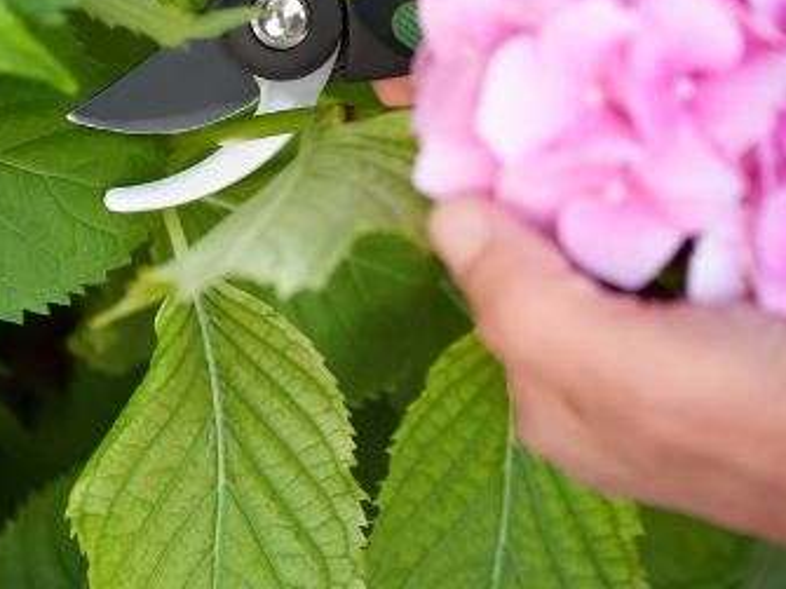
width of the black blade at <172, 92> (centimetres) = 2.2
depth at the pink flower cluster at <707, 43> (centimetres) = 66.3
